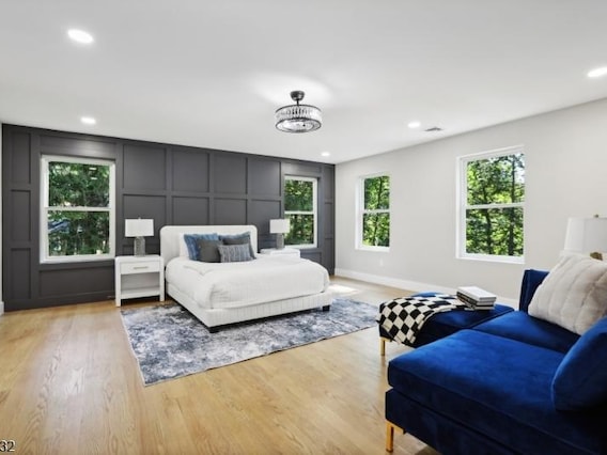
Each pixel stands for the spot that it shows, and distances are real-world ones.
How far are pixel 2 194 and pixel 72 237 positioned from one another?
3.18 ft

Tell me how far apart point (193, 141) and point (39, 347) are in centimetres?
346

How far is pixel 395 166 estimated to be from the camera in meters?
6.05

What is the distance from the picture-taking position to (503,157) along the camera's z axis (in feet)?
15.3

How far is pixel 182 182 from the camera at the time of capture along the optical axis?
564 centimetres

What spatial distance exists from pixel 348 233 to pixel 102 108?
193 inches

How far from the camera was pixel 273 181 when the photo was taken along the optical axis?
6641mm

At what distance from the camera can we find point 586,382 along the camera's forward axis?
3.72ft

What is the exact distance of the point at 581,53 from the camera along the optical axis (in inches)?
105

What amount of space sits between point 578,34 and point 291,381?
3.24m

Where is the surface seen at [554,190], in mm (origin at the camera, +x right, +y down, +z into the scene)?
(2985, -440, 4040)

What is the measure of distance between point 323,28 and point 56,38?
1.92 metres

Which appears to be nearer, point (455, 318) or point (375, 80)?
point (455, 318)

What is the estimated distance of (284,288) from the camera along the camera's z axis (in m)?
3.96

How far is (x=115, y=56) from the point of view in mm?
2640

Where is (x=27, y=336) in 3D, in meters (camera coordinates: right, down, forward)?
(-2.85, 1.13, 3.42)

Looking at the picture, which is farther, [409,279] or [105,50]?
[409,279]

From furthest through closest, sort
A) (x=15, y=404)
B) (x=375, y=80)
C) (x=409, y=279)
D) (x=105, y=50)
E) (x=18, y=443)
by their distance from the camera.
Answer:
(x=409, y=279), (x=375, y=80), (x=105, y=50), (x=15, y=404), (x=18, y=443)

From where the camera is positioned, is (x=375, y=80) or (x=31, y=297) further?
(x=31, y=297)

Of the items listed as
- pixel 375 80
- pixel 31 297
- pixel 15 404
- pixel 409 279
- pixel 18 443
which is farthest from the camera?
pixel 409 279

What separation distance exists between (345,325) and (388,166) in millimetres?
3446

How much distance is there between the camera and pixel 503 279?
4544 millimetres

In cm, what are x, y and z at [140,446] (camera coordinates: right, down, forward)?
(-86, 116, 176)
